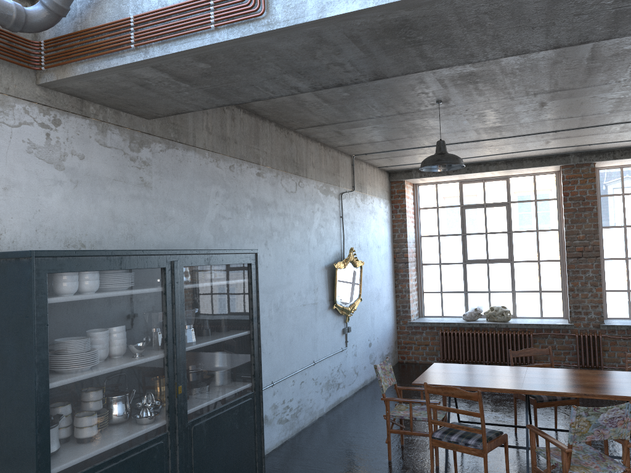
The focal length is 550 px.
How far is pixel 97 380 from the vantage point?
10.8 ft

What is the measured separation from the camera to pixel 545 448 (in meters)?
4.77

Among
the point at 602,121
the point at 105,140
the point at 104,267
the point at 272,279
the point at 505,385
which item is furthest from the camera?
the point at 602,121

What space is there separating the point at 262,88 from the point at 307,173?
3664mm

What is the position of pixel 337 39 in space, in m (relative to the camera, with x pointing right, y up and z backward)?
(0.13, 1.11, -3.08)

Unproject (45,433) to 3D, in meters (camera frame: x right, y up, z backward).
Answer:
(-1.44, -1.05, -2.92)

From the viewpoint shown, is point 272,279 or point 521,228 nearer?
point 272,279

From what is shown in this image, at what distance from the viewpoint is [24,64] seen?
3.54 meters

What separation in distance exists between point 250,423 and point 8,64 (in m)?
3.34

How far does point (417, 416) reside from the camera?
5.85m

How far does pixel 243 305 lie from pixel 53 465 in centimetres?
211

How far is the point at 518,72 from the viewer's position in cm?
522

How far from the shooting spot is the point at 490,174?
35.3 feet

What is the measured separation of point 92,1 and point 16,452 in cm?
270

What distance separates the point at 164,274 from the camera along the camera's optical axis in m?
3.87

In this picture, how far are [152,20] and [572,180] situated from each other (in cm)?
870

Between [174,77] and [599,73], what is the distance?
414 cm

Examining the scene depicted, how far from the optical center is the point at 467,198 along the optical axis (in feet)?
37.4

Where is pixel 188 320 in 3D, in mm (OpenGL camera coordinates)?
(-956, -632, -4105)

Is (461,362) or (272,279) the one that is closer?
(272,279)

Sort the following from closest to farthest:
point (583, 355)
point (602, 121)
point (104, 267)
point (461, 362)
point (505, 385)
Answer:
point (104, 267)
point (505, 385)
point (602, 121)
point (583, 355)
point (461, 362)

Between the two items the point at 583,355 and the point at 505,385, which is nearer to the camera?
the point at 505,385

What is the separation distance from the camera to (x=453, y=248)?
1150 centimetres
